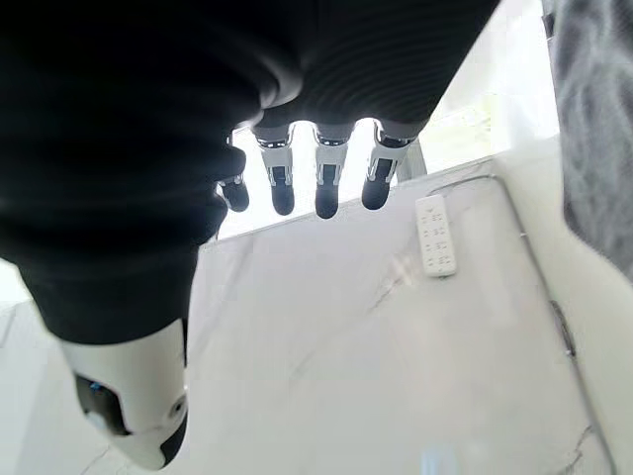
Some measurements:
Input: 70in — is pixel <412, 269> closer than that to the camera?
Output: yes
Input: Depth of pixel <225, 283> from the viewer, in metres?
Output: roughly 1.024m
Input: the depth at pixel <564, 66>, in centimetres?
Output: roughly 36.1cm
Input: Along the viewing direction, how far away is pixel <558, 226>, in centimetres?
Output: roughly 51.7cm
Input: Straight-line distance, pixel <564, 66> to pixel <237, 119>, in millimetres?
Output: roughly 478mm
